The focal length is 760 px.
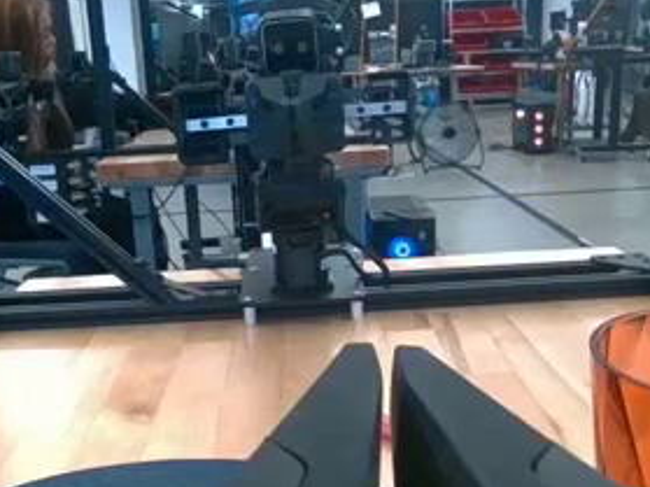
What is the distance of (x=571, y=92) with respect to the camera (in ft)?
17.35

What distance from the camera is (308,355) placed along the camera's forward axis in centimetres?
65.9

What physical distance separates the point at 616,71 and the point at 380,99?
517.6 centimetres

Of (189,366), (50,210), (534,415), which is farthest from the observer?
(50,210)

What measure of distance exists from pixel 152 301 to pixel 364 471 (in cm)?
71.6

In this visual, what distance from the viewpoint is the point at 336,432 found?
7.6 cm

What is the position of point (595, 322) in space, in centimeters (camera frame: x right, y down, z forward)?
(25.6, 7.5, 71.6)

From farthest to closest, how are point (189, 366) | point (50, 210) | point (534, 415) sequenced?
point (50, 210) > point (189, 366) > point (534, 415)

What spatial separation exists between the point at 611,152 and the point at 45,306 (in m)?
5.36

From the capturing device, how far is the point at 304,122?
57.5 centimetres

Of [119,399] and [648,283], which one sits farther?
[648,283]

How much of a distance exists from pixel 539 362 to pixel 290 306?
0.24m

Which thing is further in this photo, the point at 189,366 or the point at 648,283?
the point at 648,283

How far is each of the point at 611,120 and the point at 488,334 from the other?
16.816 ft

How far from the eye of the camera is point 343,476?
6.7 centimetres

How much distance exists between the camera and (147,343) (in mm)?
692

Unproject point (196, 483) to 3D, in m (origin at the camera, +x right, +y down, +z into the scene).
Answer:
(-0.078, 0.146, 0.455)

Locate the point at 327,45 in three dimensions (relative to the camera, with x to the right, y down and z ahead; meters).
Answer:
(0.002, -0.157, 0.610)

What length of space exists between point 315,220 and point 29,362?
0.965ft

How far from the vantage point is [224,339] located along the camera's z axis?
699 mm

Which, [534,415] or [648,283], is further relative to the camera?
[648,283]

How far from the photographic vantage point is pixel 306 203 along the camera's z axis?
2.408 feet

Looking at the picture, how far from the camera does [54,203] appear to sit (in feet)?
2.47
